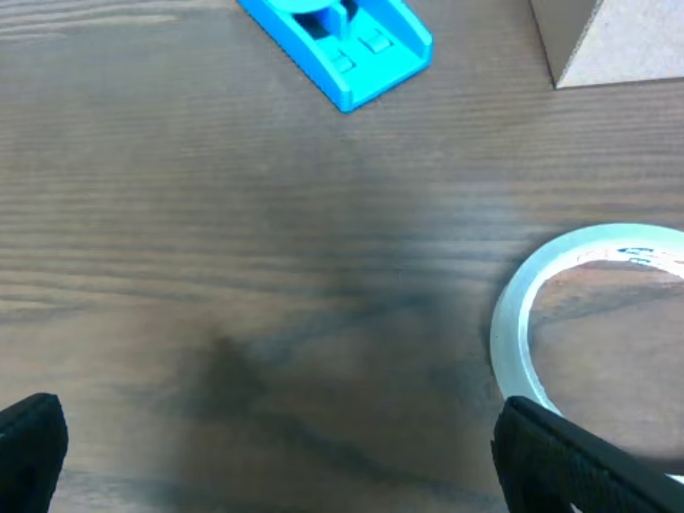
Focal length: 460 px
Q: Where is the blue plastic block at <359, 42> left-right relative to the gripper fingers, and how far?
A: right: 4.2 cm
Q: how do i move the hand so it points straight at the tape roll at <663, 248>, left/right and up/down
A: right: 13.8 cm; up: 0.3 cm
Q: How much further along its pointing direction must the tool tip go to reach the level of the blue plastic block at <359, 42>?
A: 18.1 cm
Q: How much more forward travel do the fingers need to be level with the tape roll at <663, 248>?
A: 7.7 cm
